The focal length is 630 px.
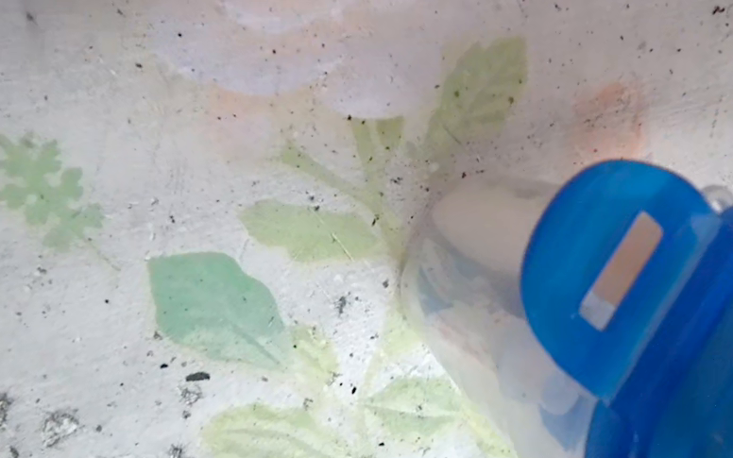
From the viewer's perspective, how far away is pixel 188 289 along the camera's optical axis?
223mm

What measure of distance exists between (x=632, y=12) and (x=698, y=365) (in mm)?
188

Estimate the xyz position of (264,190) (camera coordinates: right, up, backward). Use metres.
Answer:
(-0.032, 0.013, -0.223)

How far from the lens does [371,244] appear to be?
235mm

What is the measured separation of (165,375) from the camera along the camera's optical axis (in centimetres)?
22.6

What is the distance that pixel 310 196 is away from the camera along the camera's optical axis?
227mm

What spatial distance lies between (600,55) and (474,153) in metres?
0.067

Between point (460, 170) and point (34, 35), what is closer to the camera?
point (34, 35)

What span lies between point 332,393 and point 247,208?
7.0 centimetres

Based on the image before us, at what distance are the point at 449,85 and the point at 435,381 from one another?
0.349 feet

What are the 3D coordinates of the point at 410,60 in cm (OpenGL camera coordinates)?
(1.7, 5.7, -22.7)

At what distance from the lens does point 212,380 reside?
229 mm

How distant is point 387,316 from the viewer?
0.788ft

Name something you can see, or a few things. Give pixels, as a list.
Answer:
- clear cup [465,284]

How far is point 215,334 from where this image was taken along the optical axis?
22.7 centimetres

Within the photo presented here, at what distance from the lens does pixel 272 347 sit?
0.761ft

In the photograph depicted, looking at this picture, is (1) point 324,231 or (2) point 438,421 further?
(2) point 438,421

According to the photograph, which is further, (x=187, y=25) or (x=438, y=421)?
(x=438, y=421)
